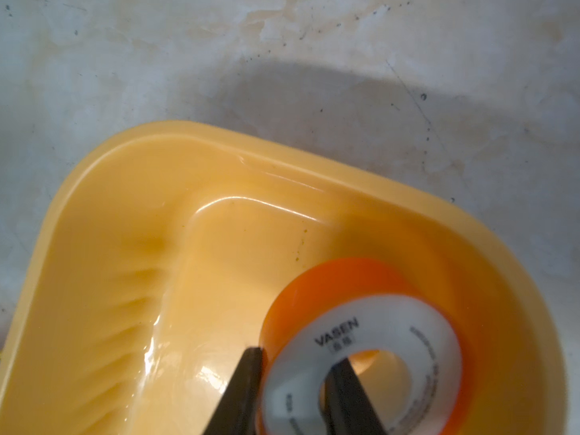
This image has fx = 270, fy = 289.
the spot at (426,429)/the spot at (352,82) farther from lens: The spot at (352,82).
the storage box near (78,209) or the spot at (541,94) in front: The storage box near (78,209).
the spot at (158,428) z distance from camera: 150 millimeters.
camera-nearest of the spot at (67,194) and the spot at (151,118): The spot at (67,194).
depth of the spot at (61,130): 167 millimeters.
